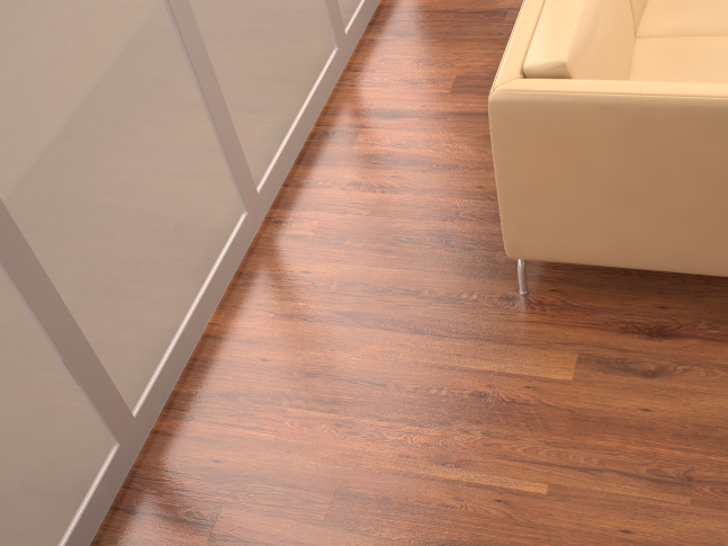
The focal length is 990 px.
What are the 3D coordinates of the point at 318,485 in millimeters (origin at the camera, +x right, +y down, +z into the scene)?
(-131, 617, 2857)

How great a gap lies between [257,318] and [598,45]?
55.6 inches

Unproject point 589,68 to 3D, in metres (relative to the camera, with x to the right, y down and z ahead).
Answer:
(0.63, -0.57, 2.78)

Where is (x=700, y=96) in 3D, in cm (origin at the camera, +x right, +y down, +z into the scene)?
(85, -44, 251)

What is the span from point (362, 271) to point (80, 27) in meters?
1.26

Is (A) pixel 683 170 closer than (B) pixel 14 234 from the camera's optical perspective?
No

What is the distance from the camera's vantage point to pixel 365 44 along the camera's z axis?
4449 mm

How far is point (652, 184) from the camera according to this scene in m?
2.72

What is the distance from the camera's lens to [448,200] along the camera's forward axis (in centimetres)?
361

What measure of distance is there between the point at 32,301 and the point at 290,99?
1622mm

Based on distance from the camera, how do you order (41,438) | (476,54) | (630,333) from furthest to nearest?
(476,54) → (630,333) → (41,438)

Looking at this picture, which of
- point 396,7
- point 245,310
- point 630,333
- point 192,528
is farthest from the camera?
point 396,7

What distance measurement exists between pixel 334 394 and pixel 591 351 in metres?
0.80

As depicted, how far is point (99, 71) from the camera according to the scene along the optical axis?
2.73 metres

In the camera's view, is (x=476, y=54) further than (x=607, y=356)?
Yes

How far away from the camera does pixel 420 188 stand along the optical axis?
3.69m

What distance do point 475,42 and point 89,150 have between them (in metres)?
2.10

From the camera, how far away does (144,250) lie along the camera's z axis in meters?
3.00

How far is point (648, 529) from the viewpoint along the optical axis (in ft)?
8.40

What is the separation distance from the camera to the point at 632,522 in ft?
8.47

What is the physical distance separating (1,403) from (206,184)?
111 centimetres

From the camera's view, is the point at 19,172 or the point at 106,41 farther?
the point at 106,41

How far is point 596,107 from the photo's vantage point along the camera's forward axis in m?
2.61
